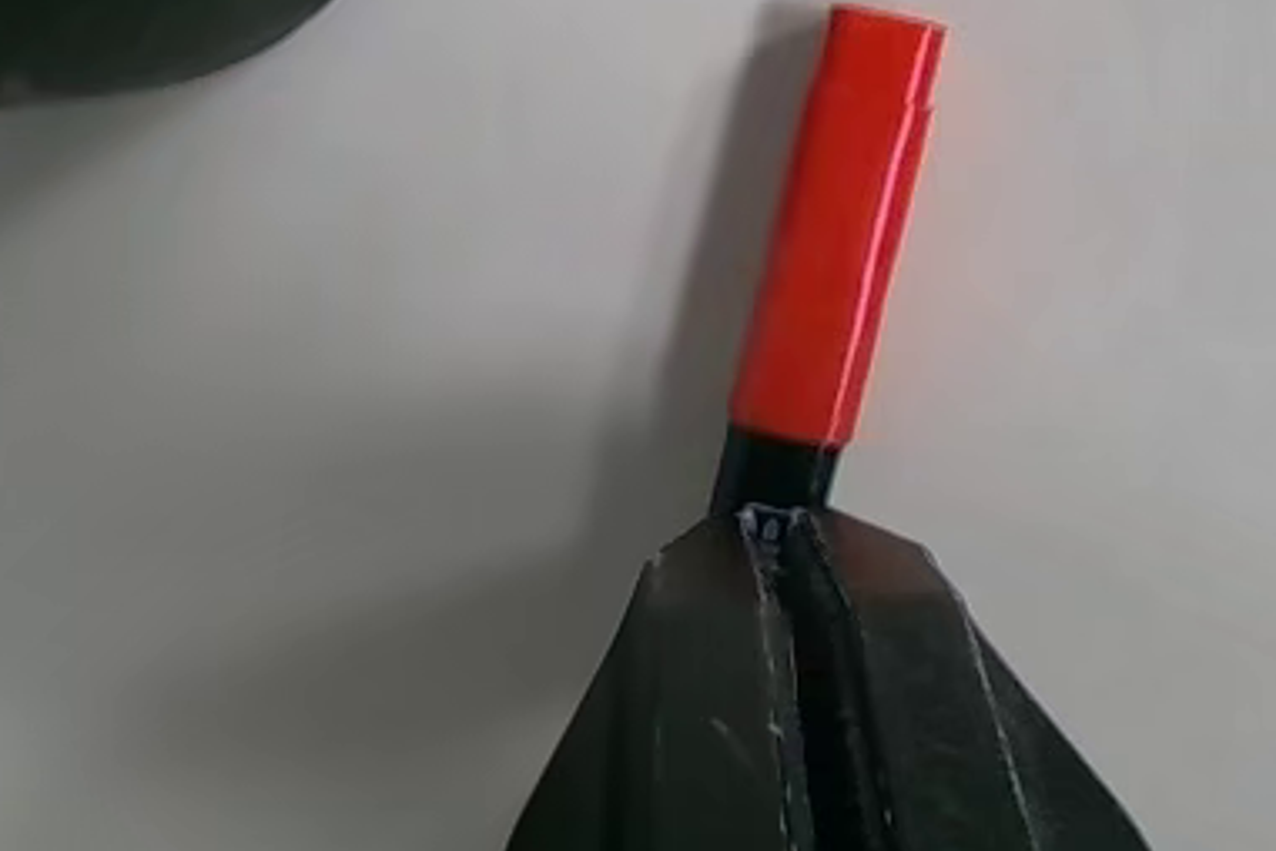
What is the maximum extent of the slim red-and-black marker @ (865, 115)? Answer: 3.7 centimetres.
